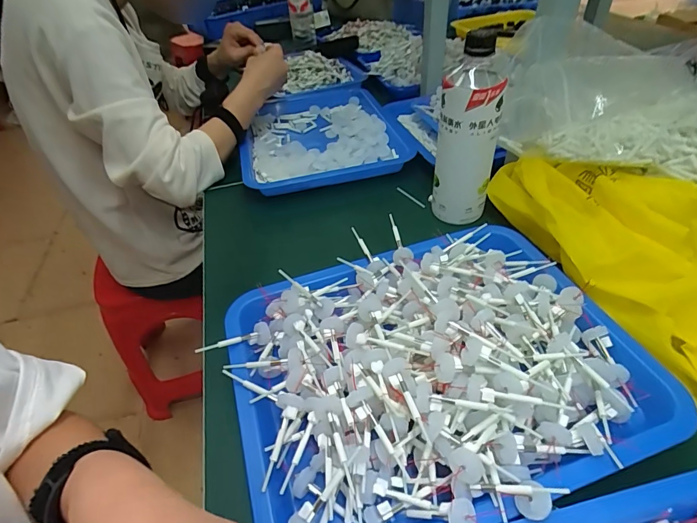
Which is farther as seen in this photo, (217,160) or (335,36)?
(335,36)

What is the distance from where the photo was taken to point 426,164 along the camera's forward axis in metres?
0.591

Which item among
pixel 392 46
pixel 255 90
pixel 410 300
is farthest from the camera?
pixel 392 46

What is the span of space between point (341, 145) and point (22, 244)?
6.093ft

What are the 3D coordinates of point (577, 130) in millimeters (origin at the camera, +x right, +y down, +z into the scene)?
(266, -152, 470)

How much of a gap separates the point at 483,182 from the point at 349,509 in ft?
1.230

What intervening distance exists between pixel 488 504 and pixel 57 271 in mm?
1945

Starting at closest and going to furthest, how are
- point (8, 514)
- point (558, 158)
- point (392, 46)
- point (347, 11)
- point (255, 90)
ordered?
point (8, 514) → point (558, 158) → point (255, 90) → point (392, 46) → point (347, 11)

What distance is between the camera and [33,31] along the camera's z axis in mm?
513

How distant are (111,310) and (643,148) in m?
1.005

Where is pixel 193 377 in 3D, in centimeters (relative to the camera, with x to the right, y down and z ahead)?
(-42.1, 31.5, 110.0)

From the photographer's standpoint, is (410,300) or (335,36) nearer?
(410,300)

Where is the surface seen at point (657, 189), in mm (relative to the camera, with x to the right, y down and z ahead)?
(302, -71, 395)

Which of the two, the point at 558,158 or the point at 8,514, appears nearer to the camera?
the point at 8,514

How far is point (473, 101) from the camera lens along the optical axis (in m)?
0.417

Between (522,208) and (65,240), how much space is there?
1931 millimetres

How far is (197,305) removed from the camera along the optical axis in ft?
2.996

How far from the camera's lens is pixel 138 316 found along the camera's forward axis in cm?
93.3

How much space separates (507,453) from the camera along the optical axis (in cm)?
27.1

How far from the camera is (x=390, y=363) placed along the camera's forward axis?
302mm

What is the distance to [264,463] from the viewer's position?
29.1 centimetres

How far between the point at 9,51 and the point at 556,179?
2.491 feet

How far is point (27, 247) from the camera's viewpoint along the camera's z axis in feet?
5.932
